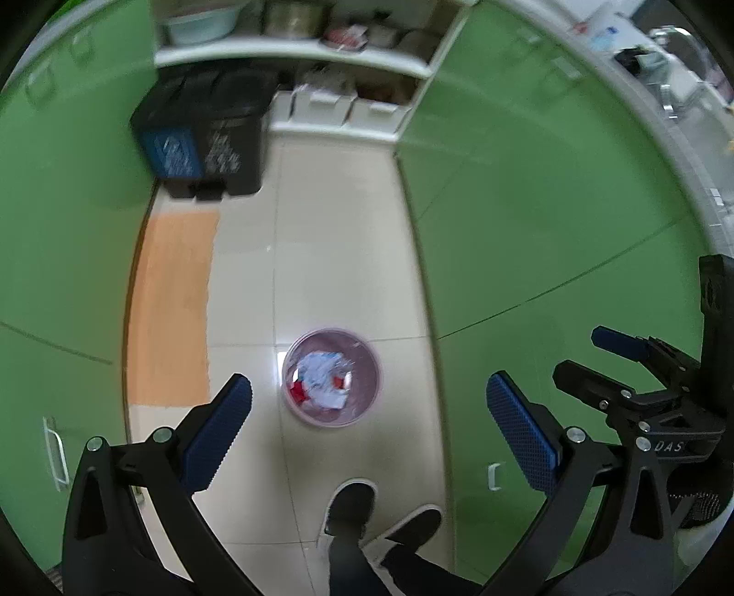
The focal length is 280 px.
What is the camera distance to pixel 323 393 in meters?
0.667

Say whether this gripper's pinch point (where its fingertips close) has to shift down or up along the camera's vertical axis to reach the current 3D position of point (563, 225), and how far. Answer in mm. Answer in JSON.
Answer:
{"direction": "up", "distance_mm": 153}

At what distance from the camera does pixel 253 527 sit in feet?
1.756

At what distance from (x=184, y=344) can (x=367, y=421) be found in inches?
21.72

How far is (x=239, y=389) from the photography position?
0.098 m

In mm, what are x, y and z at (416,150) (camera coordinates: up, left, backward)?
(514, -177, -886)

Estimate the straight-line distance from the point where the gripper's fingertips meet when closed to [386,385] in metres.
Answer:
0.688

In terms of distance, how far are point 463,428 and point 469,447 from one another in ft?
0.187

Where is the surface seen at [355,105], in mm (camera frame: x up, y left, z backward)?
(690, 36, -850)

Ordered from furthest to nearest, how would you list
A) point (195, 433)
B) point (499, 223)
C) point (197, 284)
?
1. point (197, 284)
2. point (499, 223)
3. point (195, 433)

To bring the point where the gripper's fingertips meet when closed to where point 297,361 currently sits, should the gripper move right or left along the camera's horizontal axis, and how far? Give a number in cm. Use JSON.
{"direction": "left", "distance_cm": 16.6}

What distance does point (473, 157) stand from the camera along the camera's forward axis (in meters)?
0.596

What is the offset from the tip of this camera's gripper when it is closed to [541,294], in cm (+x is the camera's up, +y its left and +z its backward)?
(3.9, -31.6, -30.7)

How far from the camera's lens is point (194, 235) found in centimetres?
75.8

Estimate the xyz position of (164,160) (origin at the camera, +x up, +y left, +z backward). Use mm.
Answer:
(398, 587, -596)

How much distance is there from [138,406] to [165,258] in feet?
1.495

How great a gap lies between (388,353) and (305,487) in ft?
1.500

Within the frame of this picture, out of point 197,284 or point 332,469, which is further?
point 197,284

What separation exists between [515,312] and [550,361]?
12.8 centimetres

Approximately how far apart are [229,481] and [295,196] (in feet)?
2.967

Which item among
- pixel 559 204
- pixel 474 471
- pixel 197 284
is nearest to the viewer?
pixel 559 204

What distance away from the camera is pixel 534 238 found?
0.446 metres

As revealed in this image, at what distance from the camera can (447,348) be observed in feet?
2.486

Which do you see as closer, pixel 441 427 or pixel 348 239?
pixel 441 427

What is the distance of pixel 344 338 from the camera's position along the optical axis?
24.61 inches

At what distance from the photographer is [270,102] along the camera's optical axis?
0.573 m

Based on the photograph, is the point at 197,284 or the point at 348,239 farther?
the point at 348,239
